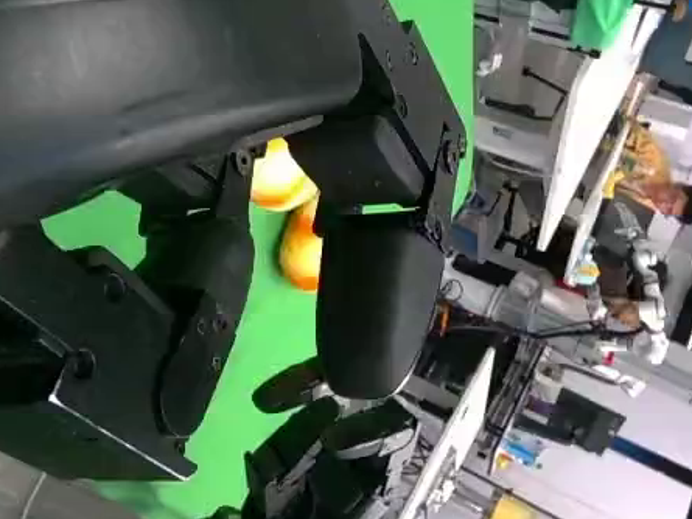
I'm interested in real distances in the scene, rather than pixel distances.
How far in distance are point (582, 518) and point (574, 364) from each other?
72.8 cm

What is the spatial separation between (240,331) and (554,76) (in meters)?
3.690

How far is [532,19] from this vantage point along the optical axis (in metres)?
1.072

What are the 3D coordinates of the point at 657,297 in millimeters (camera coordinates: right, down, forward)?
(1219, 150, 2340)

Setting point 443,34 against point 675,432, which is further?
point 675,432

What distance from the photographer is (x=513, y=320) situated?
9.468 ft

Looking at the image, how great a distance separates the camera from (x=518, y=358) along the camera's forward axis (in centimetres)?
312.7

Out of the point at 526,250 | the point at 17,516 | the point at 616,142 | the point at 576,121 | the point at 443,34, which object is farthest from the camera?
the point at 526,250

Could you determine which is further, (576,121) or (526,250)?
(526,250)

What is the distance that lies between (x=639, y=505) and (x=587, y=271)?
1145 mm

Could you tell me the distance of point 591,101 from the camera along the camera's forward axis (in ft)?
4.287

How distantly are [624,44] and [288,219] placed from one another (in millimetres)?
1197

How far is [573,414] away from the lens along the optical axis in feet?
9.584

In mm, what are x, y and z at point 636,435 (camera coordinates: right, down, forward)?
(1398, 853, 2862)

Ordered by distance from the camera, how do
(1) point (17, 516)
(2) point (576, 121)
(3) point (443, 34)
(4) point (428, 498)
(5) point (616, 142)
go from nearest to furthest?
(3) point (443, 34), (2) point (576, 121), (1) point (17, 516), (4) point (428, 498), (5) point (616, 142)

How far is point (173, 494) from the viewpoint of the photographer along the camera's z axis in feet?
1.657

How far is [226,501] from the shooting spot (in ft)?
1.950

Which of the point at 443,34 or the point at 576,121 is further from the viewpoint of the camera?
the point at 576,121

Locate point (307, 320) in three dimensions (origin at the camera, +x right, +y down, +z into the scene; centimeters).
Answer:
(-3.8, 6.1, 61.1)

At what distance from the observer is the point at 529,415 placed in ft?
9.837

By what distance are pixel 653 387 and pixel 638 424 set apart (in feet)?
0.818

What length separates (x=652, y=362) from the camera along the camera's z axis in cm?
250.1

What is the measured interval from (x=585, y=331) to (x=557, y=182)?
5.358ft
